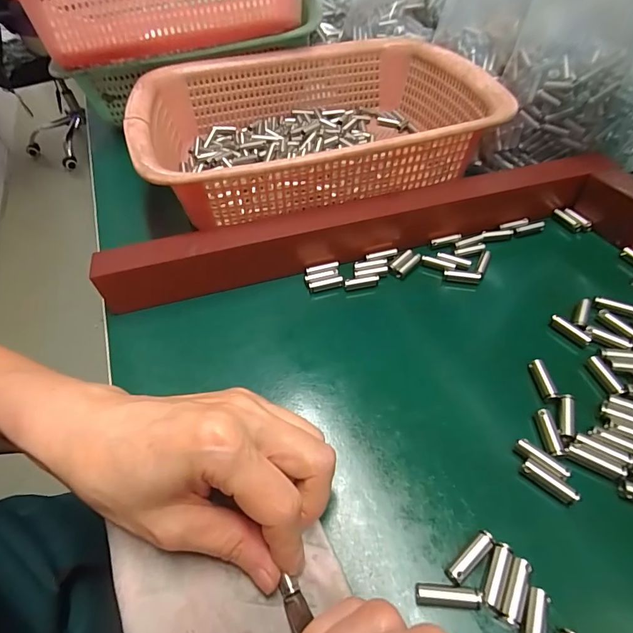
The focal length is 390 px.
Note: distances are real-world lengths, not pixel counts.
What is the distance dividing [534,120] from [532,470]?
10.76 inches

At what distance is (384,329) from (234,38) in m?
0.373

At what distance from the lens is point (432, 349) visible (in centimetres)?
54.0

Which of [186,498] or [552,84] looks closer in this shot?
[186,498]

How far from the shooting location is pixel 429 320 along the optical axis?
527mm

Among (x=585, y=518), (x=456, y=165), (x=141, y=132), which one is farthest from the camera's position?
(x=585, y=518)

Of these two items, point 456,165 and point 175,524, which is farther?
point 456,165

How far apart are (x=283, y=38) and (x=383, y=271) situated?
10.92 inches

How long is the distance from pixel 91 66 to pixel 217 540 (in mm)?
446

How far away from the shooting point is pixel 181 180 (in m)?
0.247

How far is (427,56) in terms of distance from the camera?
0.386 m

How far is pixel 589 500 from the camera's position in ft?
1.632

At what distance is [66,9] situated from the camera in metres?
0.343

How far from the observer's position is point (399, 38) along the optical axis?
412 mm

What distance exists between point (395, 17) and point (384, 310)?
32.9 centimetres

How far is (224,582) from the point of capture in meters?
0.166

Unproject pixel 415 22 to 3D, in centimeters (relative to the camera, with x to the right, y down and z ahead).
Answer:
(10.7, -31.7, 41.7)

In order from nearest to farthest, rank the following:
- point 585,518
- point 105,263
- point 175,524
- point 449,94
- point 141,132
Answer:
point 175,524 < point 105,263 < point 141,132 < point 449,94 < point 585,518

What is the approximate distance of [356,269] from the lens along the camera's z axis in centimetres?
28.5

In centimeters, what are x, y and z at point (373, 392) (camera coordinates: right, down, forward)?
(8.3, 11.2, 56.7)

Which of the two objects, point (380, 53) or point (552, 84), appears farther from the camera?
point (380, 53)

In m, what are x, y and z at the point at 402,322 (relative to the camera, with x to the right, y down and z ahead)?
(0.118, 0.008, 0.527)

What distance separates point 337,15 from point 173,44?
248 millimetres
